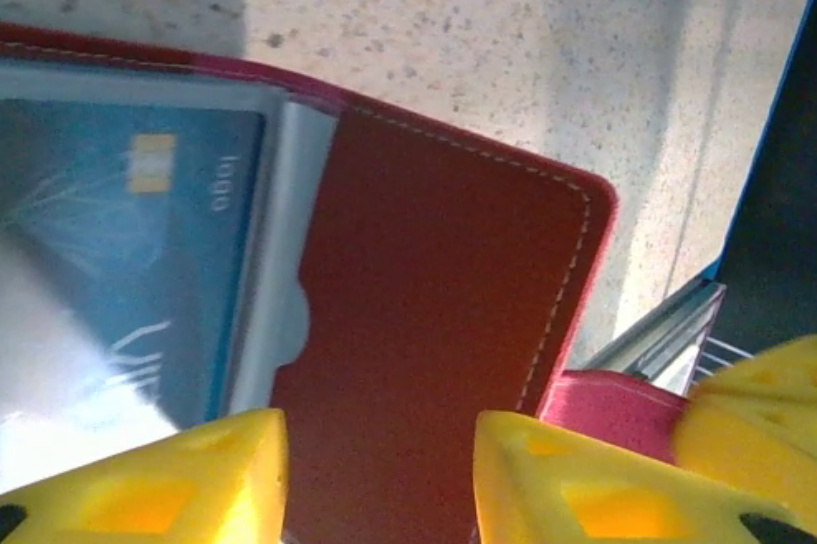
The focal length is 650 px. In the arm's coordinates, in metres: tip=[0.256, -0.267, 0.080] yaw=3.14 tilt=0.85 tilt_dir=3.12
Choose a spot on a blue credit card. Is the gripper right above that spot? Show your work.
Blue credit card: pixel (123, 242)
Going straight down, the gripper lands at: (163, 292)
Gap right in the picture ≈ -0.006 m
Gap up in the picture ≈ 0.014 m
Picture right, in the arm's axes = (cos(yaw), sin(yaw)) = (cos(3.14), sin(3.14)) = (-1.000, 0.002)
Picture up, in the arm's axes = (-sin(yaw), cos(yaw)) = (-0.002, -1.000)
Move = gap right × picture right + gap up × picture up = -0.006 × (-1.000, 0.002) + 0.014 × (-0.002, -1.000) = (0.006, -0.014) m
Goal = tip + move = (0.256, -0.267) + (0.006, -0.014) = (0.262, -0.281) m
Length of the move = √(0.006² + (-0.014)²) = 0.015 m
Lined up (within 0.02 m)? 0.015 < 0.02, so yes
